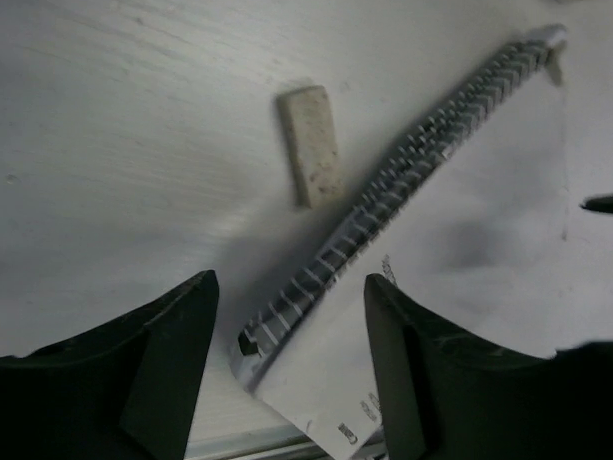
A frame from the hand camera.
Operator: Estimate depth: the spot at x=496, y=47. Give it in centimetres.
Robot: 23.3 cm
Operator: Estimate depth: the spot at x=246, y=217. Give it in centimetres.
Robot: 18.6 cm
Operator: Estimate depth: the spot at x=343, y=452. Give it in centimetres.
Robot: 27.3 cm
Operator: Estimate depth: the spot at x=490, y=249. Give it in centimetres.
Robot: 29.2 cm
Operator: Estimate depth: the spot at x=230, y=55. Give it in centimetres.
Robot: 16.0 cm
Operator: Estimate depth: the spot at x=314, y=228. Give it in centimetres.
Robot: 20.8 cm
